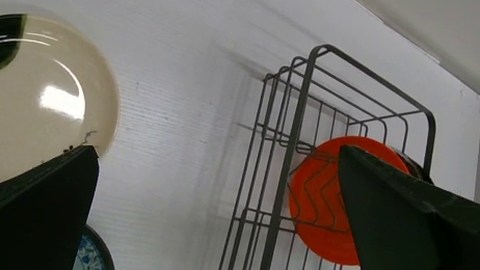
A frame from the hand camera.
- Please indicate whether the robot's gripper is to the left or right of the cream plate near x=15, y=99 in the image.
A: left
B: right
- B
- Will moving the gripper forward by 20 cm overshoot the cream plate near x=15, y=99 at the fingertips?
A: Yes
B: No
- A
